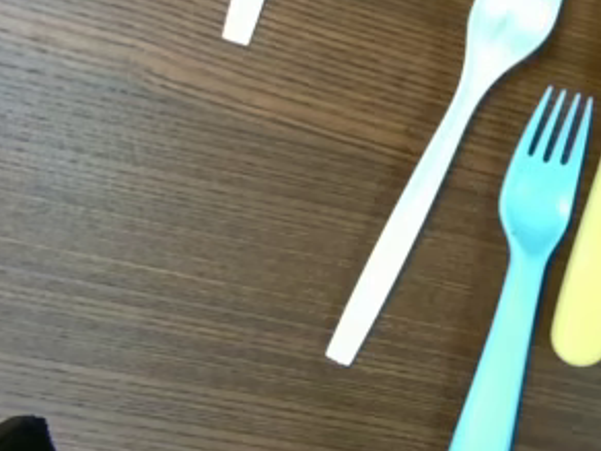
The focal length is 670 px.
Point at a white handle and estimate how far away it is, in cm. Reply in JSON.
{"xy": [408, 215], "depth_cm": 22.6}
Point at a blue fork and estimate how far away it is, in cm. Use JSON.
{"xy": [542, 182], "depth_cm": 22.8}
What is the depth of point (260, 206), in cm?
22.1
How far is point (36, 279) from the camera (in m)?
0.212
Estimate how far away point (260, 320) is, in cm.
22.1
